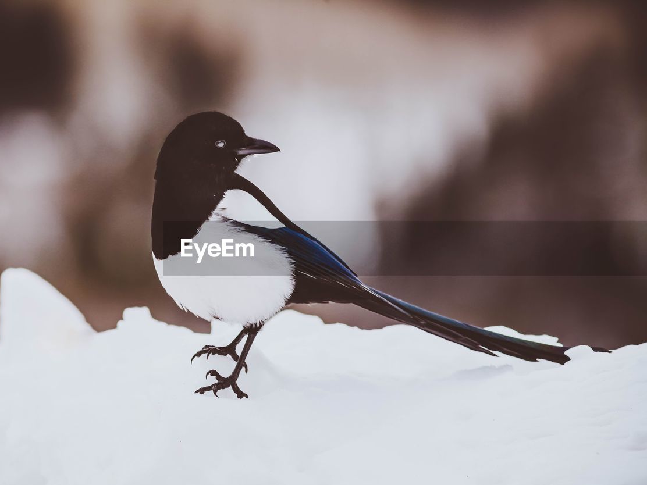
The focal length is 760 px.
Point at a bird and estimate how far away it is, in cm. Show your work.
Position in the image: (274, 252)
Opposite edges: (155, 193), (605, 349)
Span in the image = sqrt((605 - 155)**2 + (349 - 193)**2) = 476 px
Physical span ~ 38.0 cm
Depth = focal length * physical span / span in the image = 760 * 38.0 / 476 = 60.7 cm
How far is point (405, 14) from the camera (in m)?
0.73
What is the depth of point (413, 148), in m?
0.73
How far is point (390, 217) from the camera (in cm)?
72.9
